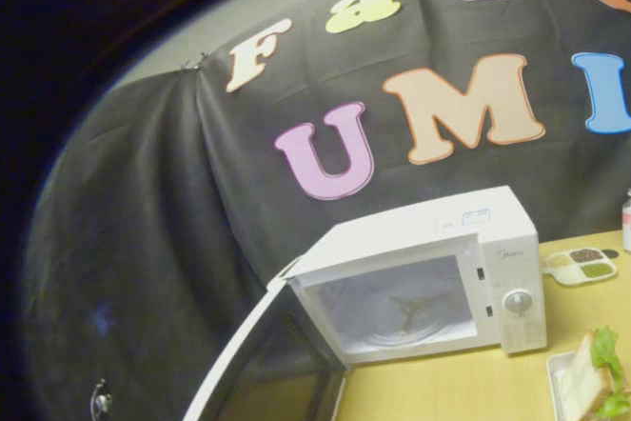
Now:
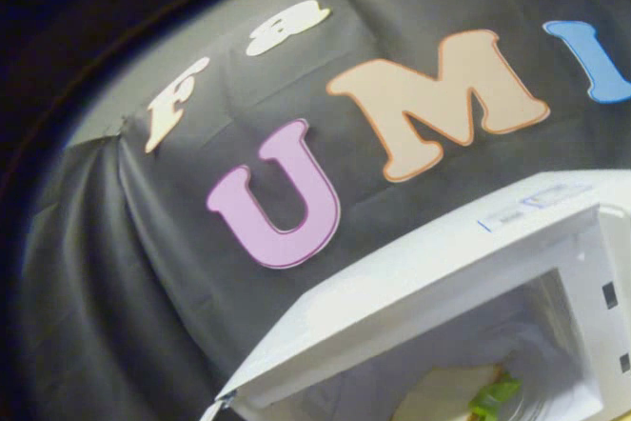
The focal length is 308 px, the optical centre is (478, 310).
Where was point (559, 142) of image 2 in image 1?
[548, 157]
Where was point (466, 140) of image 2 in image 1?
[472, 144]
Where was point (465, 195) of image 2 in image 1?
[463, 182]
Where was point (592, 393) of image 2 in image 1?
[474, 325]
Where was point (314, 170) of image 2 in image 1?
[361, 141]
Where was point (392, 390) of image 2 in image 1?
[373, 298]
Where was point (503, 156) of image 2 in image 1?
[501, 159]
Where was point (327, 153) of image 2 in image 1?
[374, 130]
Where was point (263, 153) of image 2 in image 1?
[326, 119]
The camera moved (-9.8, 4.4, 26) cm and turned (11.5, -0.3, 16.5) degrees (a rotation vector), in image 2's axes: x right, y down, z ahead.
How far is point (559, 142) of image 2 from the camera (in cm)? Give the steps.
In image 1: (548, 157)
Lens distortion: too large to triangulate
Depth ≈ 51.3 cm
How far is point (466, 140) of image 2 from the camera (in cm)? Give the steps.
In image 1: (472, 144)
Lens distortion: too large to triangulate
Depth ≈ 48.5 cm
